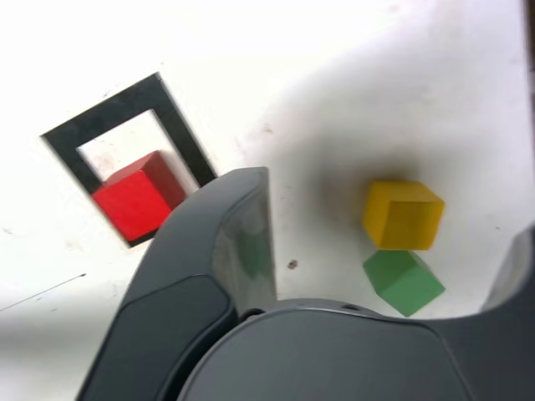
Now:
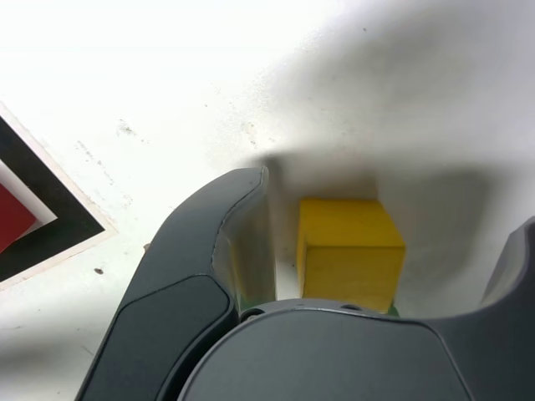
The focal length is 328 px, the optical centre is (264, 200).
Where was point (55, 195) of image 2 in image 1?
[205, 175]
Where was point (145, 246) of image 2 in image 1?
hidden
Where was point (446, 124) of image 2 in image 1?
[463, 134]
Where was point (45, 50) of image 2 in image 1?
[229, 79]
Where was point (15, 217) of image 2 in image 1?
[178, 189]
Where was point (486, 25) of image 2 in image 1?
[486, 78]
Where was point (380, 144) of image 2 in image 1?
[423, 145]
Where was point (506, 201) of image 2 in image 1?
[496, 184]
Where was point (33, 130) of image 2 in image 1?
[204, 129]
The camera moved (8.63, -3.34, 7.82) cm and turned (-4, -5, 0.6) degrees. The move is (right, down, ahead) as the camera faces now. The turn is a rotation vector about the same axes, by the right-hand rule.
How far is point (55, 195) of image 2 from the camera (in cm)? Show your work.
Same point in image 1: (205, 175)
Lens distortion: small
Without the rotation = (205, 175) rotated by (4, 5, -0.6) degrees = (233, 153)
Shift in x = 233 - 55 = 178 px
Pixels from centre = 233 - 264 = -31 px
Depth = (focal length · move right - pixels from centre · move ahead) / shift = (328 · 8.63 - (-31) · 7.82) / 178 = (2830.64 - (-242.42)) / 178 = 3073.06 / 178 = 17.3 cm
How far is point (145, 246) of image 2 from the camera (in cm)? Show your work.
Same point in image 1: hidden, so can't triangulate
Depth ≈ 18.6 cm
